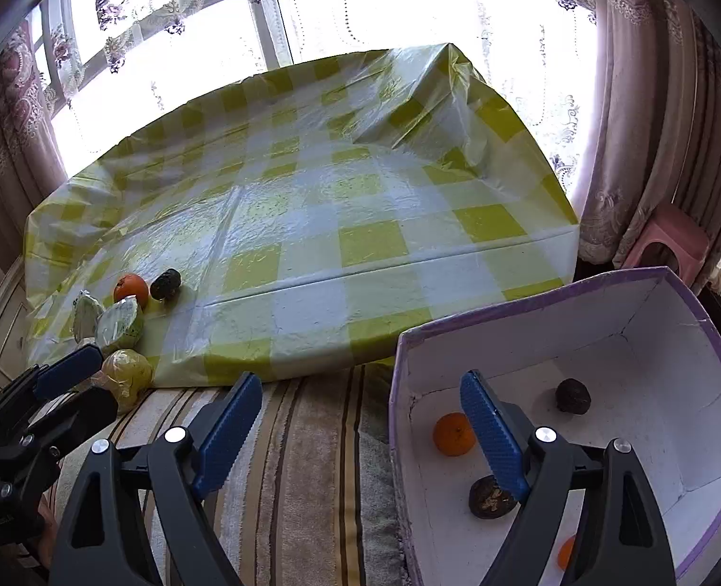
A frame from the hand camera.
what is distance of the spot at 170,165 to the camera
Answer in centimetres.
53.3 centimetres.
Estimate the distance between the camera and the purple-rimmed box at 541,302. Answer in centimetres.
18.5 centimetres.
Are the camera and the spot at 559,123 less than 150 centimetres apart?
Yep.
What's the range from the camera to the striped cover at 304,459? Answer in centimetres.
15.0 centimetres.
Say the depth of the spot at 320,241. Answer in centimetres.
27.0 centimetres.
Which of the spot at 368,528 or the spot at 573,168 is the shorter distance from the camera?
The spot at 368,528.
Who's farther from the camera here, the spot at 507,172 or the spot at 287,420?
The spot at 507,172.
